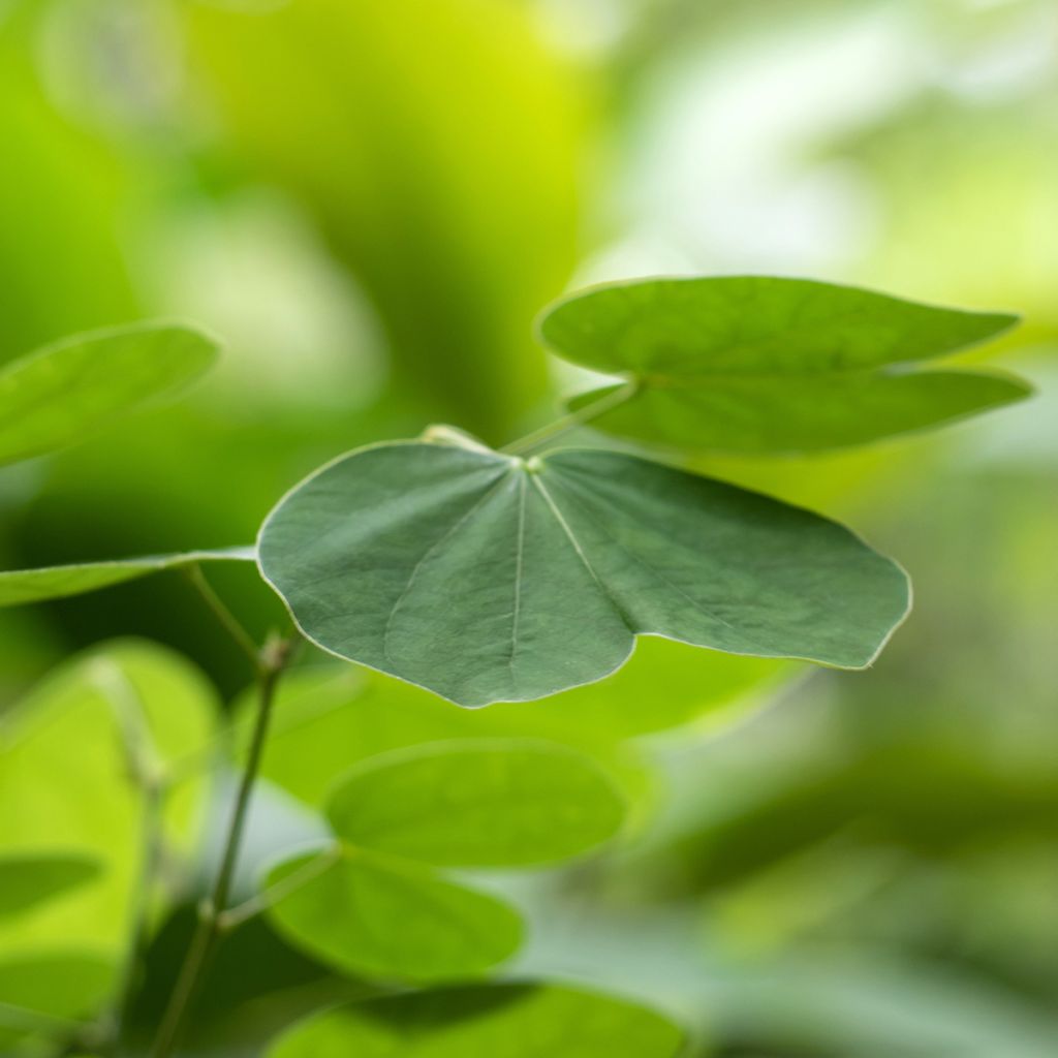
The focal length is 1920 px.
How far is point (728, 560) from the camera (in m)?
0.216
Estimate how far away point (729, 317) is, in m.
0.221
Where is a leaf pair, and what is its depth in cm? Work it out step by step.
Pixel: (560, 569)
Edges: (258, 548), (904, 585)
Apparent size = √((904 - 258)² + (585 - 548)²) = 647 px
Actual size ≈ 7.0 cm
Depth = focal length · actual size / apparent size = 1920 · 7.0 / 647 = 20.8 cm
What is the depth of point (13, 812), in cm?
31.0
